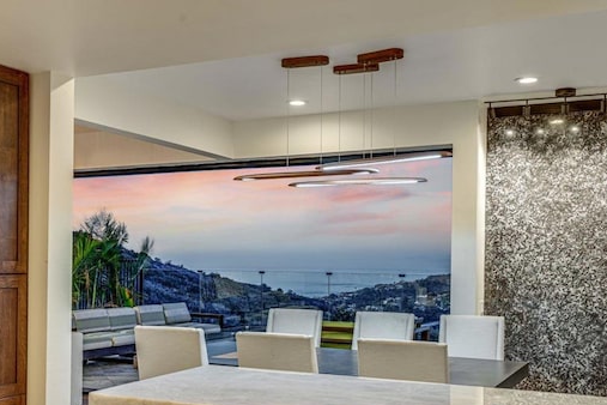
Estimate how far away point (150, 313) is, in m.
8.59
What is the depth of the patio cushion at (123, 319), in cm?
829.7
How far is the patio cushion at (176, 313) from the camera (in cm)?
871.9
